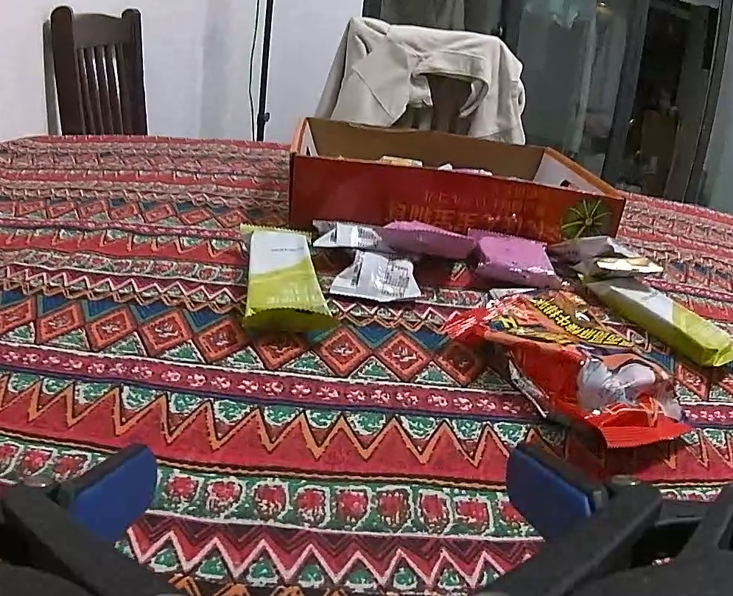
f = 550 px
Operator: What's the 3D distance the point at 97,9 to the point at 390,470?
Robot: 1.148 metres or so.
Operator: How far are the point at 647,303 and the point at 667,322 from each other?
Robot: About 0.028 metres apart.
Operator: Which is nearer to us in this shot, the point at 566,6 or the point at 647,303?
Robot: The point at 647,303, by the look of it.
